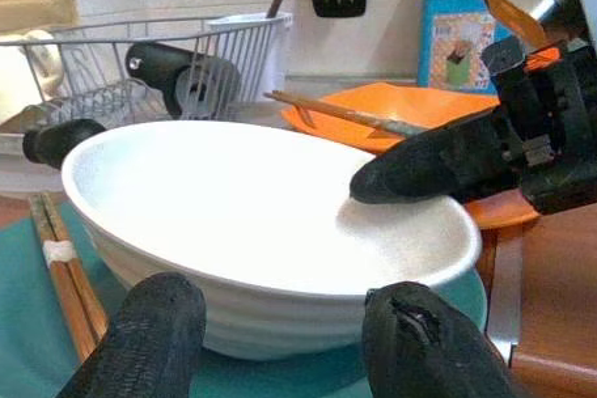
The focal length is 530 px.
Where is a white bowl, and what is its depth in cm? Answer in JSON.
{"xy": [238, 206], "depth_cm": 29.3}
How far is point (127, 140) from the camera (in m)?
0.268
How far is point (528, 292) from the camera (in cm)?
28.1
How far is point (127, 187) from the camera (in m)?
0.267
